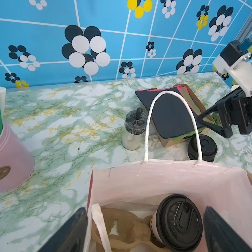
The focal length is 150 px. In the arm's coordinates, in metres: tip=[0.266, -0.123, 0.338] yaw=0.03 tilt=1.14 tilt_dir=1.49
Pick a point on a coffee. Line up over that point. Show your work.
Coffee: pixel (176, 223)
Going straight down, the gripper lands at: (113, 242)
Error right in the image: about 0.103 m
Error up in the image: about 0.022 m
Image right, in the arm's axes = (cos(yaw), sin(yaw)) = (cos(0.03), sin(0.03)) = (1.000, 0.030)
Image up, in the arm's axes = (-sin(yaw), cos(yaw)) = (-0.030, 1.000)
Move = error right * image right + error up * image up = 0.103 * (1.000, 0.030) + 0.022 * (-0.030, 1.000) = (0.102, 0.025) m
New position = tip + move = (0.266, -0.123) + (0.102, 0.025) = (0.368, -0.098) m
Length of the move = sqrt(0.102^2 + 0.025^2) = 0.105 m
Lined up before moving (within 0.02 m)? 0.105 >= 0.02, so no
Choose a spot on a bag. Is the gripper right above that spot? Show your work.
Bag: pixel (176, 165)
Going straight down, the gripper lands at: (113, 242)
Error right in the image: about 0.063 m
Error up in the image: about 0.069 m
Image right, in the arm's axes = (cos(yaw), sin(yaw)) = (cos(0.03), sin(0.03)) = (1.000, 0.030)
Image up, in the arm's axes = (-sin(yaw), cos(yaw)) = (-0.030, 1.000)
Move = error right * image right + error up * image up = 0.063 * (1.000, 0.030) + 0.069 * (-0.030, 1.000) = (0.061, 0.071) m
New position = tip + move = (0.266, -0.123) + (0.061, 0.071) = (0.327, -0.052) m
Length of the move = sqrt(0.061^2 + 0.071^2) = 0.094 m
Lined up (within 0.02 m)? 0.094 >= 0.02, so no
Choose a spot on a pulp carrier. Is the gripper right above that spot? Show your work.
Pulp carrier: pixel (122, 227)
Going straight down, the gripper lands at: (113, 242)
Error right in the image: about 0.023 m
Error up in the image: about 0.029 m
Image right, in the arm's axes = (cos(yaw), sin(yaw)) = (cos(0.03), sin(0.03)) = (1.000, 0.030)
Image up, in the arm's axes = (-sin(yaw), cos(yaw)) = (-0.030, 1.000)
Move = error right * image right + error up * image up = 0.023 * (1.000, 0.030) + 0.029 * (-0.030, 1.000) = (0.022, 0.030) m
New position = tip + move = (0.266, -0.123) + (0.022, 0.030) = (0.288, -0.093) m
Length of the move = sqrt(0.022^2 + 0.030^2) = 0.037 m
Lined up (within 0.02 m)? 0.037 >= 0.02, so no
